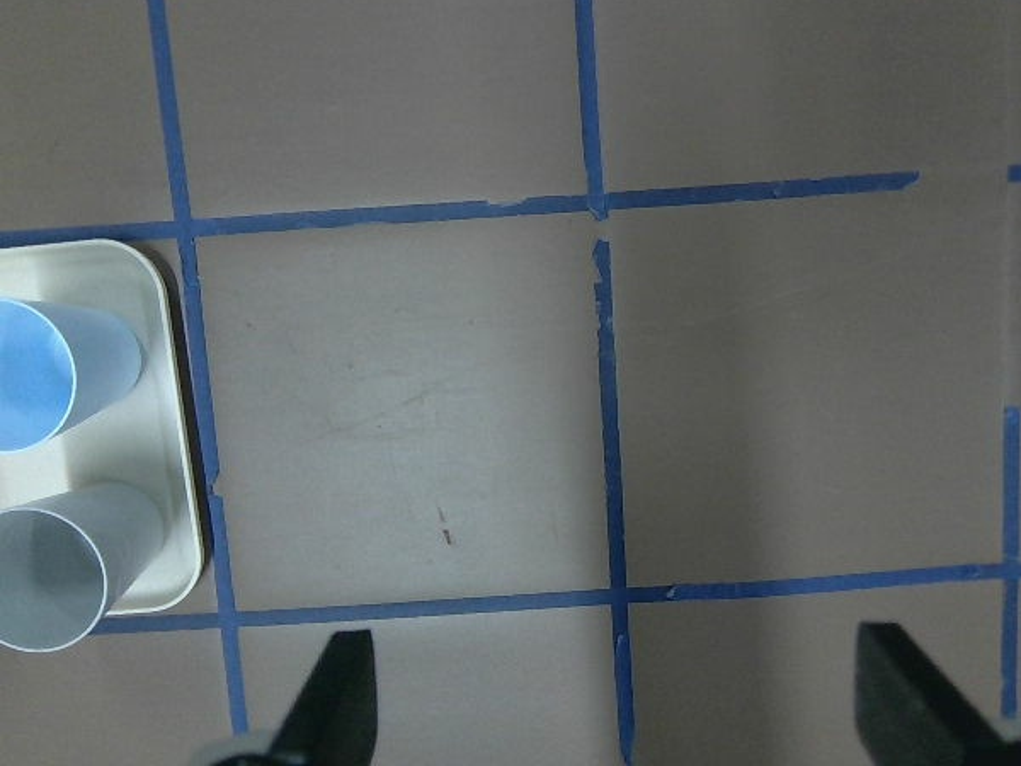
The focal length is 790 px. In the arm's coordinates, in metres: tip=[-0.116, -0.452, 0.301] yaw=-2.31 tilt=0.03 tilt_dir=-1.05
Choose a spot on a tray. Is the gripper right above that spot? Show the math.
Tray: at (133, 443)
Going straight down, the gripper lands at: (569, 414)
Gap right in the picture ≈ -0.260 m
Gap up in the picture ≈ -0.012 m
Picture right, in the arm's axes = (cos(yaw), sin(yaw)) = (cos(-2.31), sin(-2.31)) = (-0.674, -0.739)
Picture up, in the arm's axes = (-sin(yaw), cos(yaw)) = (0.739, -0.674)
Move = gap right * picture right + gap up * picture up = -0.260 * (-0.674, -0.739) + (-0.012) * (0.739, -0.674) = (0.166, 0.200) m
New position = tip + move = (-0.116, -0.452) + (0.166, 0.200) = (0.050, -0.252) m
Length of the move = sqrt(0.166^2 + 0.200^2) = 0.260 m
Lined up (within 0.02 m)? 0.260 >= 0.02, so no
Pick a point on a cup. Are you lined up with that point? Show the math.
Cup: at (70, 554)
Going straight down, the gripper lands at: (569, 414)
Gap right in the picture ≈ -0.291 m
Gap up in the picture ≈ -0.073 m
Picture right, in the arm's axes = (cos(yaw), sin(yaw)) = (cos(-2.31), sin(-2.31)) = (-0.674, -0.739)
Picture up, in the arm's axes = (-sin(yaw), cos(yaw)) = (0.739, -0.674)
Move = gap right * picture right + gap up * picture up = -0.291 * (-0.674, -0.739) + (-0.073) * (0.739, -0.674) = (0.142, 0.264) m
New position = tip + move = (-0.116, -0.452) + (0.142, 0.264) = (0.026, -0.188) m
Length of the move = sqrt(0.142^2 + 0.264^2) = 0.300 m
Lined up (within 0.02 m)? 0.300 >= 0.02, so no
